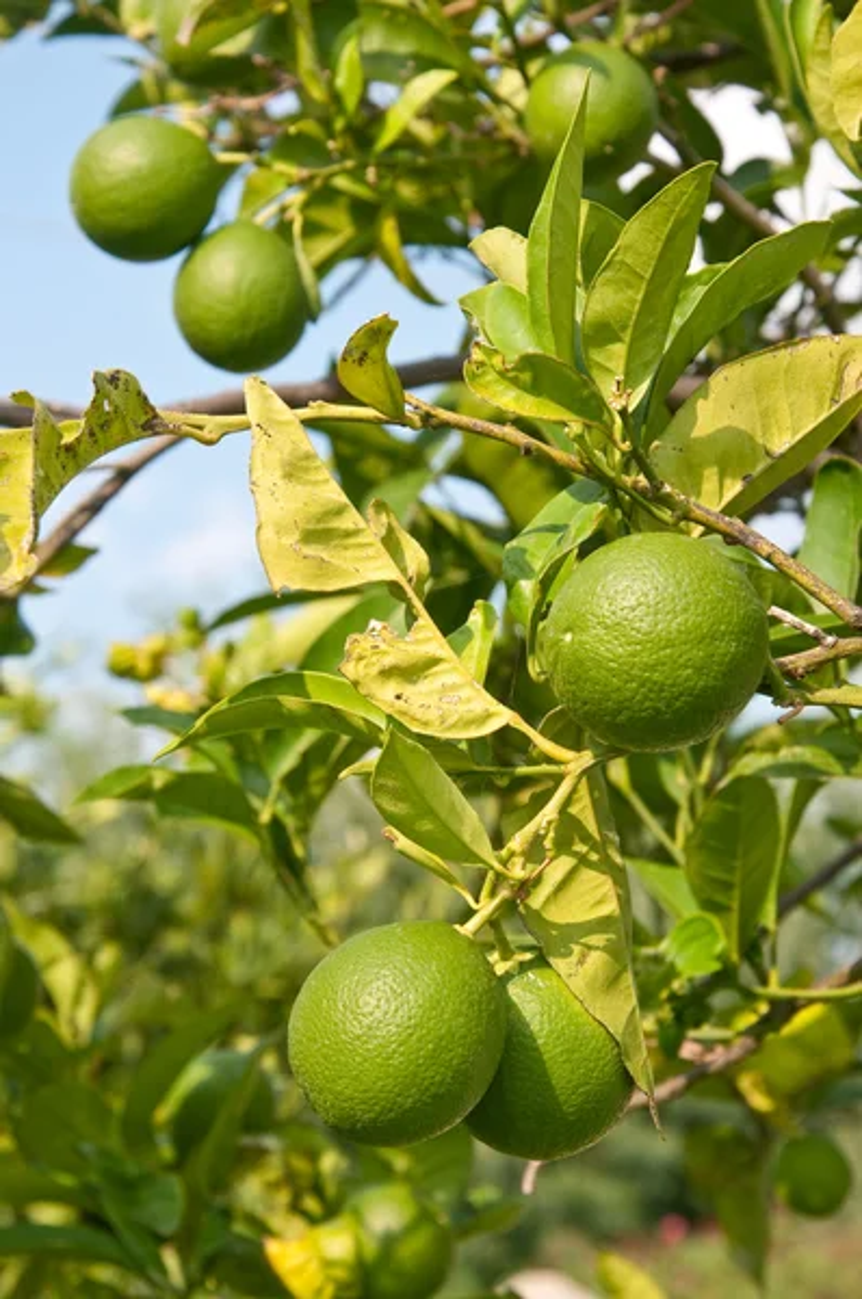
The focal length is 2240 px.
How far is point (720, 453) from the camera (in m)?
0.68
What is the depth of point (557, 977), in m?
0.67
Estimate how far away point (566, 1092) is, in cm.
65.0
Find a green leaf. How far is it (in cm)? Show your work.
Pixel: (592, 921)
Endpoints: (588, 756), (648, 1094)
Apparent span = √((648 - 588)² + (1094 - 756)²) = 343 px
Real span ≈ 10.3 cm
Depth = focal length · real span / apparent span = 2240 · 10.3 / 343 = 67.3 cm
